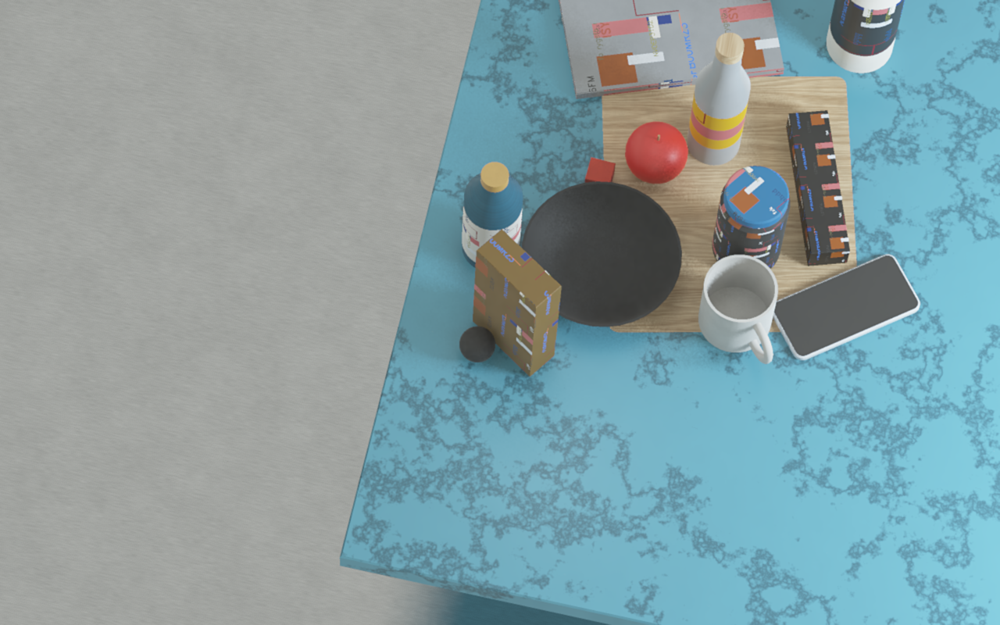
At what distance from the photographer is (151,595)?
495.0 centimetres

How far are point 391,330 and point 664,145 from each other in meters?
0.83

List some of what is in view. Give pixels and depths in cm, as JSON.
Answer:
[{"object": "phone", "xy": [844, 307], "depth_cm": 435.4}, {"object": "bottle", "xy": [491, 208], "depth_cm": 424.3}]

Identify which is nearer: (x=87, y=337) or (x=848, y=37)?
(x=848, y=37)

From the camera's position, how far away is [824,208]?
437.5 cm

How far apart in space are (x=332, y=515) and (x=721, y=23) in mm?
906

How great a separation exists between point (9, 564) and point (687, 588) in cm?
110.2

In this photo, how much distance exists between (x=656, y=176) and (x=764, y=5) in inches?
10.54

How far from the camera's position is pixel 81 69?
17.229 ft

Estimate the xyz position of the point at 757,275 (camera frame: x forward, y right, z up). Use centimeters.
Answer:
(432.1, 28.2, 4.1)

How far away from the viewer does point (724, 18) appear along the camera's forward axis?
4.49m

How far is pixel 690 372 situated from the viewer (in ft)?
14.20

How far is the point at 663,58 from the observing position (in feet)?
14.67

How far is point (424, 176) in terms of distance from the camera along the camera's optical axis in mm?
5201

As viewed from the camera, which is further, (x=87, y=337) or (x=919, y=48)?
(x=87, y=337)

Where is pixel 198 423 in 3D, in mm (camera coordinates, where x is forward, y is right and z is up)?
(5047, -387, -143)

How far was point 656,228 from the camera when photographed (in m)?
4.37
